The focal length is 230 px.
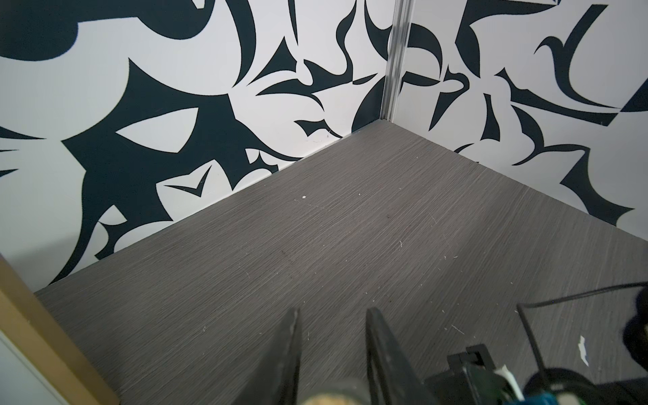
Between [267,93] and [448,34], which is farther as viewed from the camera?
[448,34]

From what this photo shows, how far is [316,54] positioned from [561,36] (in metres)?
0.455

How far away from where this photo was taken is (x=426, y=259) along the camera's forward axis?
0.376 m

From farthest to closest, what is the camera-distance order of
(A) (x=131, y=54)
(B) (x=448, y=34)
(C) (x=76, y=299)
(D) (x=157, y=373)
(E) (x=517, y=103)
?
(B) (x=448, y=34), (E) (x=517, y=103), (C) (x=76, y=299), (A) (x=131, y=54), (D) (x=157, y=373)

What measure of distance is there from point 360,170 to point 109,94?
45.5cm

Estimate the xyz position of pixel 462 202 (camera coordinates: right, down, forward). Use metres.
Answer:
(0.277, 0.016, 0.472)

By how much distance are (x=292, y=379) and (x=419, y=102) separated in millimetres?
703

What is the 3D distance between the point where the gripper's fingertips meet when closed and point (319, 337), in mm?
233

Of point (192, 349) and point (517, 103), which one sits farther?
point (517, 103)

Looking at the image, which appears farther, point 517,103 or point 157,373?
point 517,103

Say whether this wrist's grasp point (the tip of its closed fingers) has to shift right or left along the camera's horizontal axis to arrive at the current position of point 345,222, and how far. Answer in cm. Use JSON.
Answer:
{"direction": "right", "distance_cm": 3.1}

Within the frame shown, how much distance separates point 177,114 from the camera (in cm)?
36.9

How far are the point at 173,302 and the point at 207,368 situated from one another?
0.109 m

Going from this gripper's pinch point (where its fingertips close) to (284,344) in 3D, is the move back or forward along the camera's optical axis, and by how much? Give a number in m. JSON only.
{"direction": "back", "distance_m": 0.023}

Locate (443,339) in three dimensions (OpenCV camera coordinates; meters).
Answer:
(0.147, 0.176, 0.292)

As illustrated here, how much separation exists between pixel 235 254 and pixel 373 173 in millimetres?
342

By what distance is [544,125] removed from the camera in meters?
0.477

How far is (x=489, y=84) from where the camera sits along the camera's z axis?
51.5 cm

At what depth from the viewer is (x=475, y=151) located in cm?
59.6

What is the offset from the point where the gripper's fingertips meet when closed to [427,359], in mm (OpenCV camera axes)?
(119, 139, 182)

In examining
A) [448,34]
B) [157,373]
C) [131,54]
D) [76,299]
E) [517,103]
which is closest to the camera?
[157,373]

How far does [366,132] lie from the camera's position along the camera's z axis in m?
0.692

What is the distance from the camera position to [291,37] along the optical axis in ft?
1.416

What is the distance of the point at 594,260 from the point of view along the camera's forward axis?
378 millimetres

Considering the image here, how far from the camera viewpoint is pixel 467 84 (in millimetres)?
548

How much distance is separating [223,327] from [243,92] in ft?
1.195

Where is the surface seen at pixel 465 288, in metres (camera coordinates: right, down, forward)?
(0.205, 0.133, 0.341)
